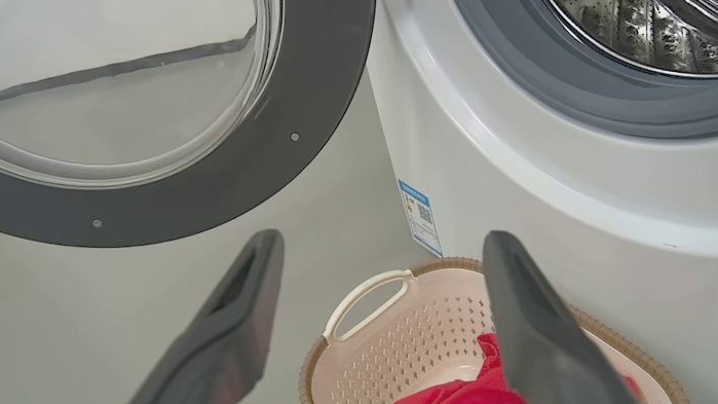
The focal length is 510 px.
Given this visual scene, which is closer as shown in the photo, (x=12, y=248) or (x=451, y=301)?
(x=451, y=301)

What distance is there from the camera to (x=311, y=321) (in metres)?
0.65

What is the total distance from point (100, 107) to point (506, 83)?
31.9 cm

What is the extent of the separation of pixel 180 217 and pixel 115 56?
16.6 centimetres

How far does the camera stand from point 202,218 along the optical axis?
0.49 meters

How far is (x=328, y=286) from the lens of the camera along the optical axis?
69.4 centimetres

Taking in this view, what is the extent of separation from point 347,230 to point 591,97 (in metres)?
0.49

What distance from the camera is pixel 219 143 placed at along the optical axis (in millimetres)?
443

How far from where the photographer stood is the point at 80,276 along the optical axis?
0.86m

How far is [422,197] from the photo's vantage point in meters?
0.59

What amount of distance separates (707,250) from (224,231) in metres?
0.71

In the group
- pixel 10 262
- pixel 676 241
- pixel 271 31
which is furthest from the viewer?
pixel 10 262

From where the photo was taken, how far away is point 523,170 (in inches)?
16.55

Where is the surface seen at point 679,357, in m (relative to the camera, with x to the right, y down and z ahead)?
(0.236, 0.114, 0.369)

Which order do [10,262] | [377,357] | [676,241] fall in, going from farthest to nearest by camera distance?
[10,262]
[377,357]
[676,241]

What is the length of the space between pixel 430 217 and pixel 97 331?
0.51 meters

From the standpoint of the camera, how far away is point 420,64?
1.501 feet

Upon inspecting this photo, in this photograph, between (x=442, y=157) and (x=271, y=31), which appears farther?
(x=442, y=157)

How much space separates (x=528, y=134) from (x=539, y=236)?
0.09 meters

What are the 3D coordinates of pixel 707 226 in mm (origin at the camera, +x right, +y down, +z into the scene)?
(218, 16, 307)

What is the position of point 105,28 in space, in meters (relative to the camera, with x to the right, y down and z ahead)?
(-0.181, -0.124, 0.352)

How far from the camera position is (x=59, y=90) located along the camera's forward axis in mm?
361

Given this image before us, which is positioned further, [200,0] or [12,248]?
[12,248]
